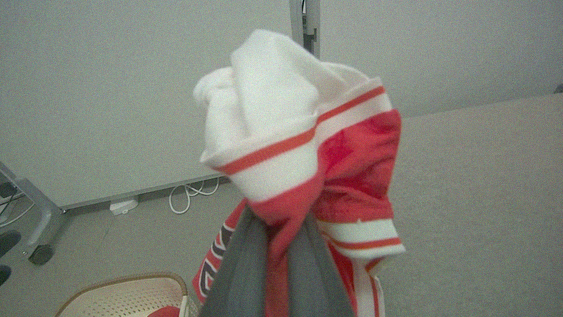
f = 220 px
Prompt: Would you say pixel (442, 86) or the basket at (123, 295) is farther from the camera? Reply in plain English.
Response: Of pixel (442, 86) and the basket at (123, 295), the one with the larger depth is pixel (442, 86).

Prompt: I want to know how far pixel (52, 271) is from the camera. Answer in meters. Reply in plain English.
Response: The distance between the lens and pixel (52, 271) is 0.648 m.

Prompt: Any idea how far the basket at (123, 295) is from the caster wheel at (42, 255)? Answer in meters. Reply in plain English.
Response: A straight line from the basket at (123, 295) to the caster wheel at (42, 255) would be 0.477 m long.

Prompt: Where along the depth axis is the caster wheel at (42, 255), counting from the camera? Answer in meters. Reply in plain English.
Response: The distance between the lens and the caster wheel at (42, 255) is 0.666 m.

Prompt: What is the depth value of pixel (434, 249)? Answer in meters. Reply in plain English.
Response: From the lens, pixel (434, 249) is about 0.223 m away.

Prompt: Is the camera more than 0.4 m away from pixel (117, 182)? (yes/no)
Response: yes

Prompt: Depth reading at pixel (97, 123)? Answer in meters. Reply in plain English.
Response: The distance between the camera and pixel (97, 123) comes out to 0.610 m.

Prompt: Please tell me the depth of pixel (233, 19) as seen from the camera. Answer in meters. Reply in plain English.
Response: The distance between the lens and pixel (233, 19) is 0.520 m.

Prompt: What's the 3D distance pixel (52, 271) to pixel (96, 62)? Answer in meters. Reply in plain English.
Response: In the real scene, pixel (52, 271) and pixel (96, 62) are separated by 0.680 m, point to point.

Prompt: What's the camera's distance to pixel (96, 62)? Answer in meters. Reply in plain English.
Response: Looking through the camera, pixel (96, 62) is about 0.518 m away.

